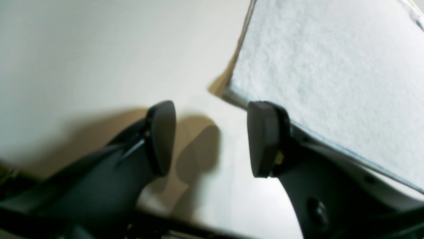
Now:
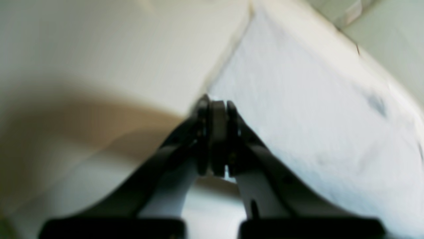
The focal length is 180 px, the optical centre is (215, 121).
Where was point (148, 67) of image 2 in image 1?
out of view
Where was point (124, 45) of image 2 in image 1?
out of view
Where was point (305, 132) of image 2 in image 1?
[361, 18]
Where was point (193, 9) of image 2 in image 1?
out of view
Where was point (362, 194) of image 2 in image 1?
out of view
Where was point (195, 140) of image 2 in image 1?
on the gripper
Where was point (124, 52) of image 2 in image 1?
out of view
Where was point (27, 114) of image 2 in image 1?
out of view
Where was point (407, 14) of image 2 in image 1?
out of view
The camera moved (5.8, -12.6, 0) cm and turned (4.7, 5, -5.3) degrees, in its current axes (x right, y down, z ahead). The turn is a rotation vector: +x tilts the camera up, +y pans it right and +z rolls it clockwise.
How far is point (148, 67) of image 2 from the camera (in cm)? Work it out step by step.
Same point in image 1: out of view, so can't triangulate
Depth by eye ~ 22.2 cm
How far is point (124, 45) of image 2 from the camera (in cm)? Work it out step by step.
Same point in image 1: out of view, so can't triangulate
Depth by eye ~ 22.2 cm
